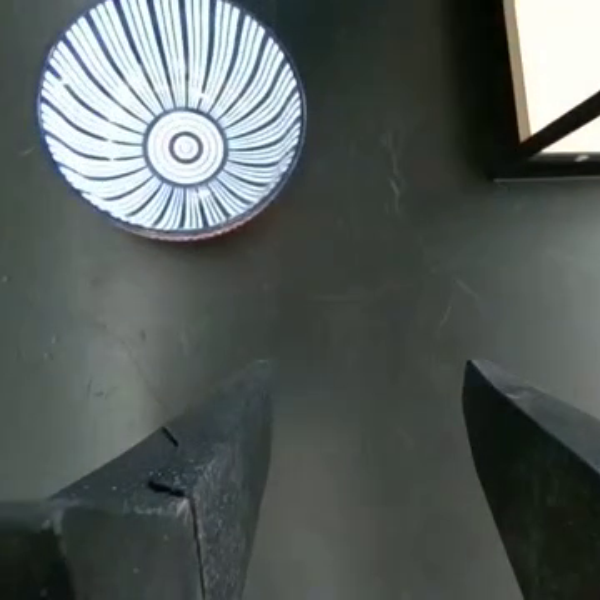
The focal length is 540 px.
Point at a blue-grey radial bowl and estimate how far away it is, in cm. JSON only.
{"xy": [170, 115], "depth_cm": 29.1}
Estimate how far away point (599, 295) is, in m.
0.344
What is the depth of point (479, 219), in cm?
33.2
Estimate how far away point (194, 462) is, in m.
0.066
